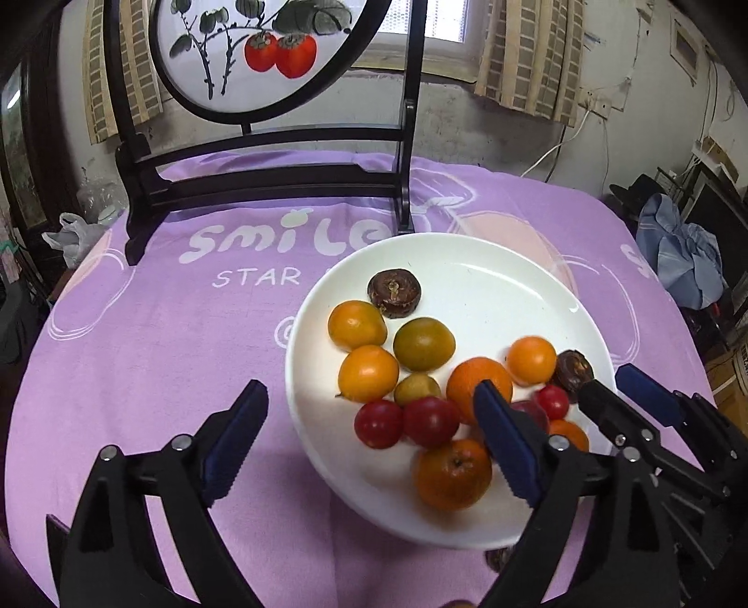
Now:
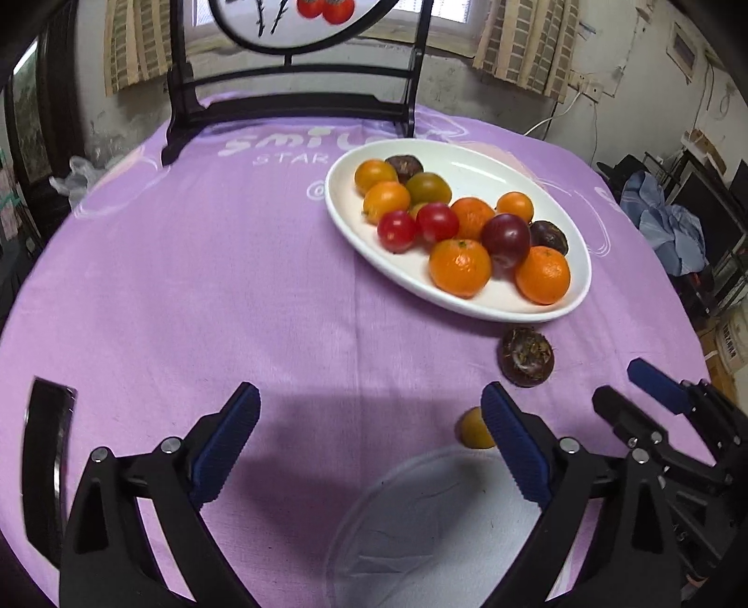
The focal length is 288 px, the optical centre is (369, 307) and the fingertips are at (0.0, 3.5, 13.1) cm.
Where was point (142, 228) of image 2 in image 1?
[106, 375]
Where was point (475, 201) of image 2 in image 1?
[482, 363]
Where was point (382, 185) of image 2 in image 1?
[361, 352]
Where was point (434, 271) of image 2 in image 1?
[423, 490]
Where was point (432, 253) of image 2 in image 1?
[422, 461]
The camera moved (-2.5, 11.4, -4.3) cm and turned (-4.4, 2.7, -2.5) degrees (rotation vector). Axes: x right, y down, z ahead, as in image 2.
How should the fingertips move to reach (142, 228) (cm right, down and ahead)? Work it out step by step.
Match in image 1: (106, 375)
Lens distortion: too large to triangulate
Depth ≈ 21.0 cm
Right of the camera ≈ -22.4 cm
Down from the camera ≈ -7.8 cm
From the fingertips = (right, down, depth) − fingertips = (-22.4, -7.8, 21.0) − (0.0, 3.5, 13.1) = (-22.4, -11.3, 7.9) cm
Between the fingers? no
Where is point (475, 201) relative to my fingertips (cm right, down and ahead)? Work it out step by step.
Match in image 1: (482, 363)
Lens distortion: too large to triangulate
Depth ≈ 21.1 cm
Right of the camera ≈ 8.5 cm
Down from the camera ≈ -8.6 cm
From the fingertips = (right, down, depth) − fingertips = (8.5, -8.6, 21.1) − (0.0, 3.5, 13.1) = (8.5, -12.1, 8.0) cm
Between the fingers? no
